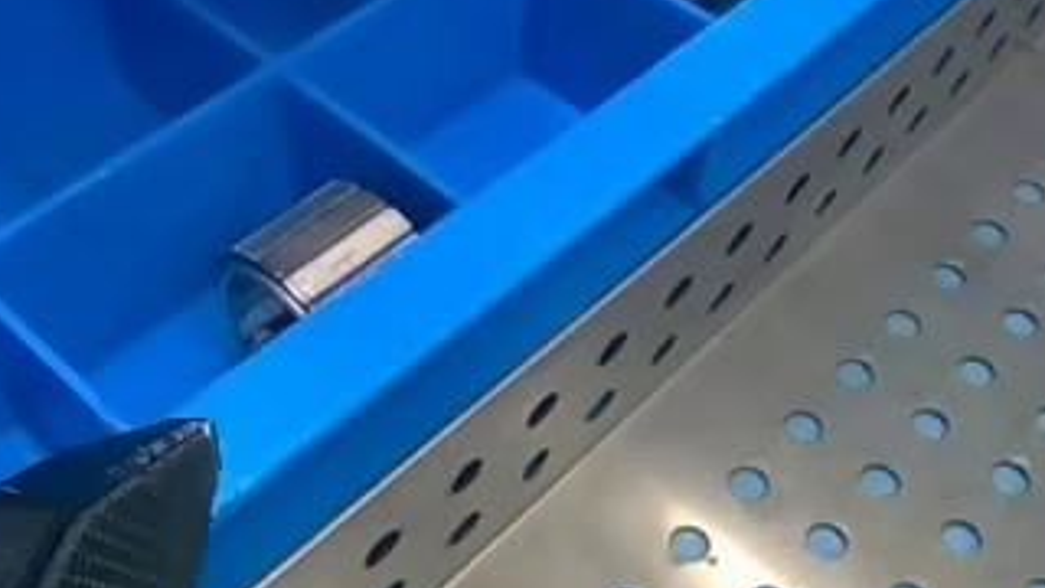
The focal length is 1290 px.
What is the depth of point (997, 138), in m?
0.268
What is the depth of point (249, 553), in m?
0.147
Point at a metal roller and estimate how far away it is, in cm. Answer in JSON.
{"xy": [337, 233], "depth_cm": 18.9}
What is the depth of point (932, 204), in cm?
25.5
